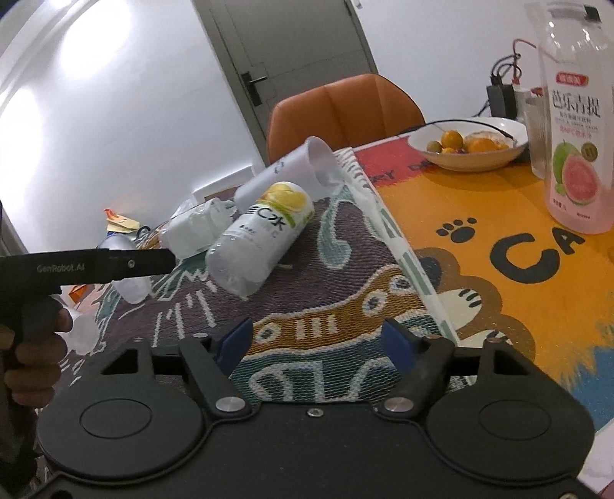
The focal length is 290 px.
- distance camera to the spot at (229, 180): 1.73 metres
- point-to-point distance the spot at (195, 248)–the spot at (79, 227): 2.25 metres
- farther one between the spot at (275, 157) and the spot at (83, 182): The spot at (83, 182)
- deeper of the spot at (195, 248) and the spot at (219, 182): The spot at (219, 182)
